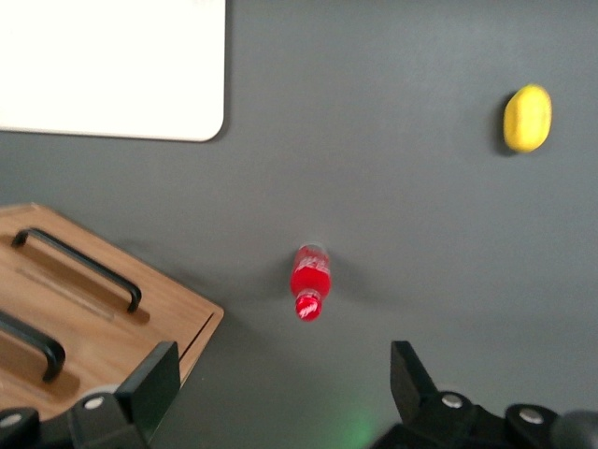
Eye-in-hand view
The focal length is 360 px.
(1) Across, is the red cap near (308,304) bigger than 4.8 cm? (Y/N)
Solution: N
(2) From where this photo was taken, how far away is the bottle near (310,276) (centimeters)?
Solution: 42.8 cm
(3) Estimate the distance that separates the bottle near (310,276) and the red cap near (308,304). Give it in centimeters.
Solution: 5.4 cm
